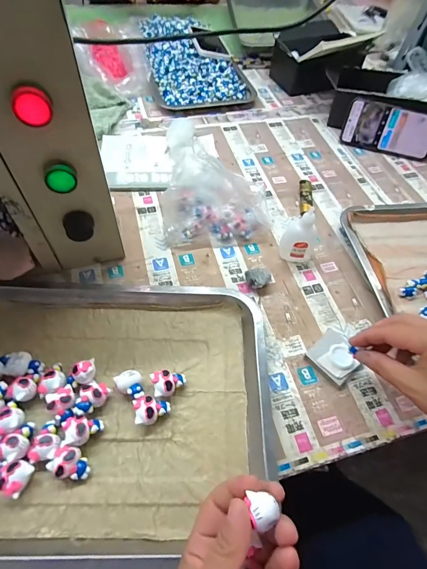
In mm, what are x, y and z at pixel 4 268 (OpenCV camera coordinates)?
(-259, -19, 399)

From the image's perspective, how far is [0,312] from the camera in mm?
367

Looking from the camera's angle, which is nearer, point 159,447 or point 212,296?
point 159,447

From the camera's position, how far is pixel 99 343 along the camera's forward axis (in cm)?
36.4

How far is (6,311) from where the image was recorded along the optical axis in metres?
0.368

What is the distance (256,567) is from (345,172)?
0.567 meters

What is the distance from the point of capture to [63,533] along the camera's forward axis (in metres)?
0.265

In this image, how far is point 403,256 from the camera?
1.535 feet

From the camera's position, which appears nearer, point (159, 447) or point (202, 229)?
point (159, 447)

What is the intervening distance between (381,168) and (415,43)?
24.7cm

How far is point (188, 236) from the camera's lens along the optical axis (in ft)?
1.470

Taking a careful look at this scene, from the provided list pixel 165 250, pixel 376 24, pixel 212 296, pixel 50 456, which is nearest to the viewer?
pixel 50 456

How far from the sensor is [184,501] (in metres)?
0.286

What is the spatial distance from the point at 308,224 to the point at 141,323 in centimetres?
23.8

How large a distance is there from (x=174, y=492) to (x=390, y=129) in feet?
2.155

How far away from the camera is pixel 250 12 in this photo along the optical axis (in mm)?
921

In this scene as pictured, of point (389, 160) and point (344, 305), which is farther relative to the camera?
point (389, 160)

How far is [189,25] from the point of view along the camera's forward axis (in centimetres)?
78.0

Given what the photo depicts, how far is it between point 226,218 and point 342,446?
315 mm

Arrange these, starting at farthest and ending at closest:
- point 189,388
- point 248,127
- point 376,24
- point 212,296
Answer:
point 376,24
point 248,127
point 212,296
point 189,388

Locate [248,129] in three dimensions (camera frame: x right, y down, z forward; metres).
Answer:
(0.068, -0.299, 0.622)

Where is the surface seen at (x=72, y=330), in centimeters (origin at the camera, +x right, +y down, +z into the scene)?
(-16.1, 5.2, 36.9)

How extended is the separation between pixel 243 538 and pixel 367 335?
0.205 metres
